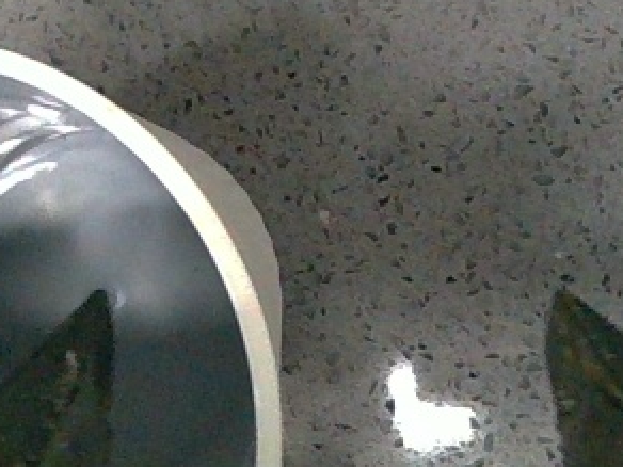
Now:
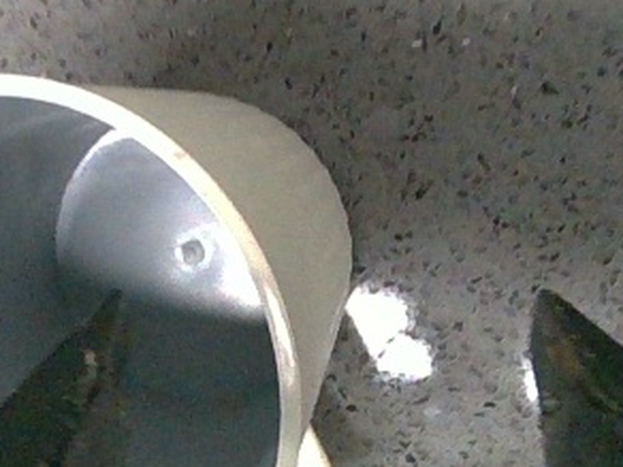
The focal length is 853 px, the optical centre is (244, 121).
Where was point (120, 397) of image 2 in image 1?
on the gripper
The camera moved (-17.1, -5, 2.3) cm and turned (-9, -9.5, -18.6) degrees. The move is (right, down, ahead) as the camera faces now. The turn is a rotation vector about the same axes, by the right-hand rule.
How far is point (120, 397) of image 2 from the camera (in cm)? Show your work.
Same point in image 1: it moves with the camera, so can't triangulate
Depth: about 9.1 cm
